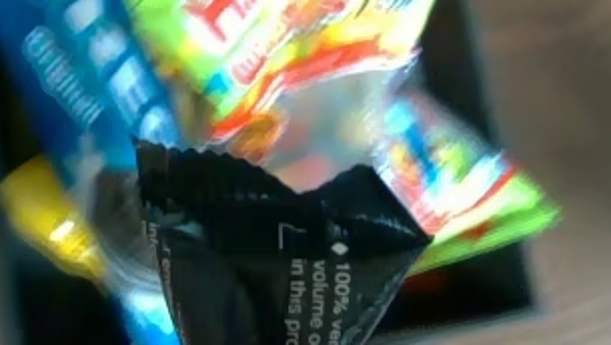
Find the depth of the spot at pixel x=271, y=57.
Answer: 0.237 meters.
Can you tell how far the spot at pixel x=413, y=29 is from the camera?
Answer: 0.257 meters.
How far is the spot at pixel x=307, y=177 from me, looking through this camera?
Answer: 0.235 meters.
